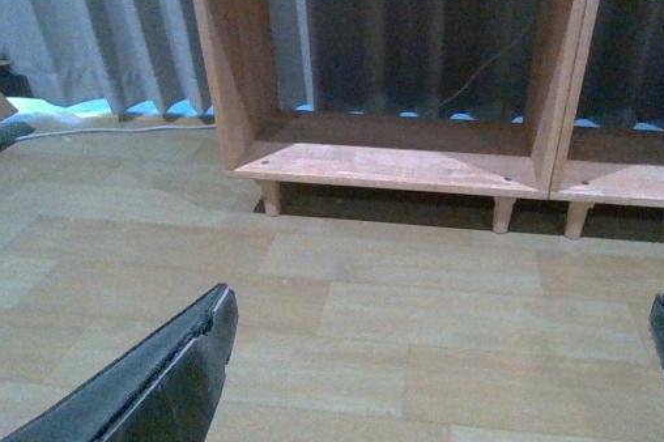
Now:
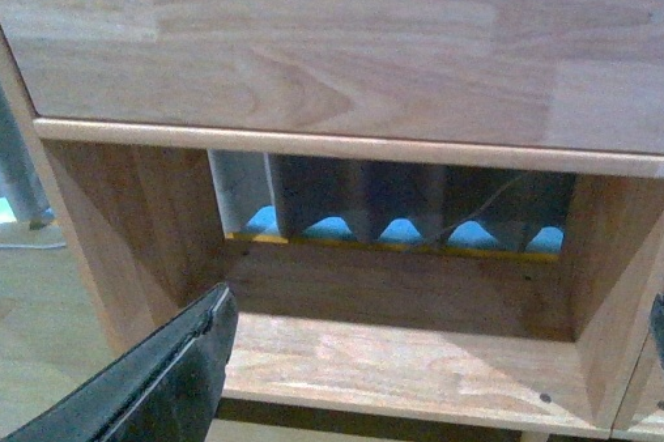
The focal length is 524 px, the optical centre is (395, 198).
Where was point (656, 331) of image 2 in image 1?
on the gripper
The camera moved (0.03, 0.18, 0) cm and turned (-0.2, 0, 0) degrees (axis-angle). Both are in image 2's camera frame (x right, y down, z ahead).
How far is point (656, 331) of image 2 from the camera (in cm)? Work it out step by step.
Match in image 1: it moves with the camera, so can't triangulate
Depth ~ 10.1 cm
